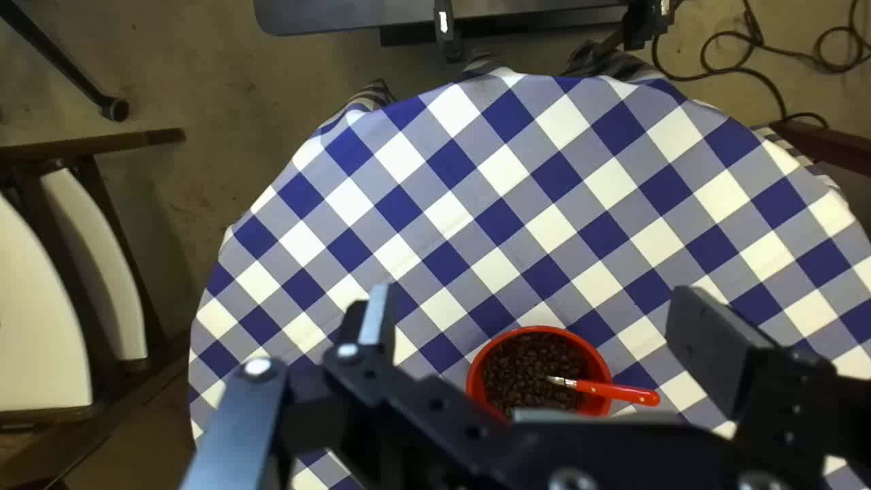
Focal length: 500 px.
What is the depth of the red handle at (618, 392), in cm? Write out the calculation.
Actual size ≈ 8.8 cm
Opposite edges: (577, 385), (659, 399)
Size in pixels = √((659 - 577)² + (399 - 385)²) = 83 px
Distance from the camera = focal length × actual size / size in pixels = 500 × 8.8 / 83 = 53.0 cm
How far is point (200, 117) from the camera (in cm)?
148.4
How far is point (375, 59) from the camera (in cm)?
137.7
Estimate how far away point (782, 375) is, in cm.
10.8
